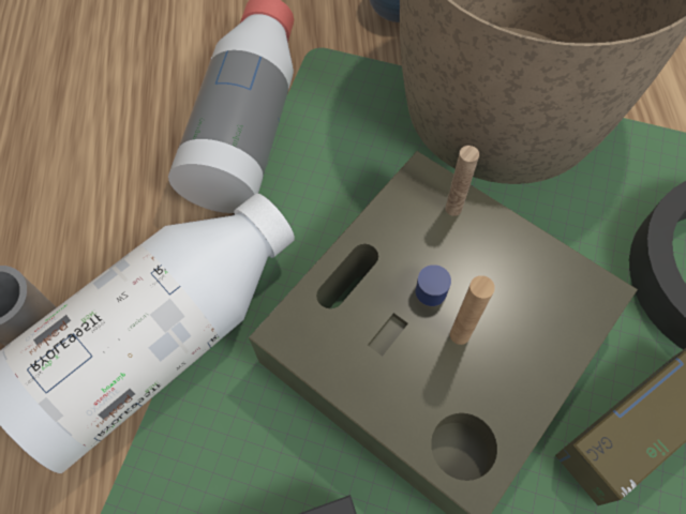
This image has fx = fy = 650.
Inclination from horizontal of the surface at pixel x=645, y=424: 0°
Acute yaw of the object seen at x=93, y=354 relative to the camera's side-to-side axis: 44°
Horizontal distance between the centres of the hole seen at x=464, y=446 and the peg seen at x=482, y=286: 5 centimetres
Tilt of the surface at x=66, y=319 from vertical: 69°
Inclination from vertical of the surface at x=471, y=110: 5°
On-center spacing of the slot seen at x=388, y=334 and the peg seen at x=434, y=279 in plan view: 3 centimetres
